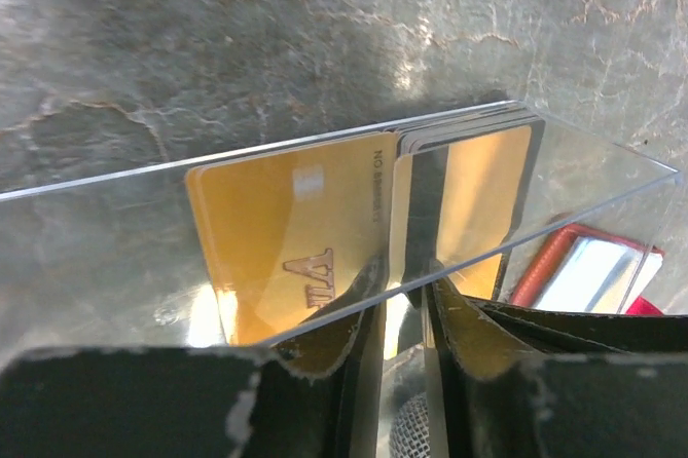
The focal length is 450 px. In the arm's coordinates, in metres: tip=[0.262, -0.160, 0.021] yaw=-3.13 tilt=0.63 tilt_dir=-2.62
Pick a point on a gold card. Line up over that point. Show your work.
Gold card: at (291, 206)
Where the gripper would land: (393, 257)
Gap right in the picture ~ -0.031 m
Gap up in the picture ~ 0.028 m
Picture right, in the arm's axes = (cos(yaw), sin(yaw)) = (cos(-3.13), sin(-3.13)) = (-1.000, -0.012)
Picture up, in the arm's axes = (-sin(yaw), cos(yaw)) = (0.012, -1.000)
Move = gap right * picture right + gap up * picture up = -0.031 * (-1.000, -0.012) + 0.028 * (0.012, -1.000) = (0.031, -0.028) m
Goal = tip + move = (0.262, -0.160) + (0.031, -0.028) = (0.293, -0.188) m
Distance to move = sqrt(0.031**2 + (-0.028)**2) = 0.042 m
Lined up before the move (within 0.02 m)? 0.042 >= 0.02, so no
